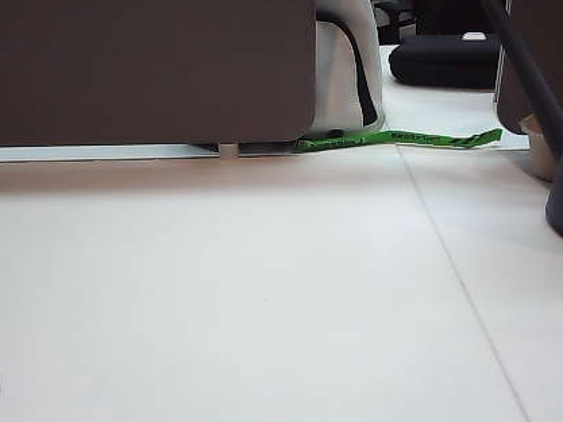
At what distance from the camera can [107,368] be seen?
0.370m

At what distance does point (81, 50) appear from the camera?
65.6 centimetres

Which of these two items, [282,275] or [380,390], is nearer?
[380,390]

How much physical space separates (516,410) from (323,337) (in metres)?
0.121

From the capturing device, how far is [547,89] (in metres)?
0.575

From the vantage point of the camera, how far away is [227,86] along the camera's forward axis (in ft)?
2.203

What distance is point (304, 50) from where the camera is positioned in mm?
655

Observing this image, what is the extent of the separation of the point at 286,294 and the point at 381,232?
0.129m

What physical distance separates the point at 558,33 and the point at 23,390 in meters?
0.598

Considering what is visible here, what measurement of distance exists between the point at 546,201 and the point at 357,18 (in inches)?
11.90

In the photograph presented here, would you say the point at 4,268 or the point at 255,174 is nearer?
the point at 4,268

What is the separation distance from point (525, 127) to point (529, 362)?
341mm

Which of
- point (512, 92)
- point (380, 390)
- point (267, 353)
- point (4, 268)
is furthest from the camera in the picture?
point (512, 92)

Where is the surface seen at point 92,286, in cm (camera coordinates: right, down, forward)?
(-14.3, 5.7, 46.2)

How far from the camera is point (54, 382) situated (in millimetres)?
361

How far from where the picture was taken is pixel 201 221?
561 mm

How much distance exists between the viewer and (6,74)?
669 millimetres

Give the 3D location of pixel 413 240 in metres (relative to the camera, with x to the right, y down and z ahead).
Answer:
(0.111, 0.025, 0.515)

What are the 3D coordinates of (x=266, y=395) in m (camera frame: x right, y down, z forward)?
(-0.008, 0.105, 0.345)

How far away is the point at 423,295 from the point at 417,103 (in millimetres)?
539

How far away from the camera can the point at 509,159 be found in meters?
0.685

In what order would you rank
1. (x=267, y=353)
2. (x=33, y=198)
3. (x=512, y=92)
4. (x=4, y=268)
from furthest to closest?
(x=512, y=92) > (x=33, y=198) > (x=4, y=268) > (x=267, y=353)
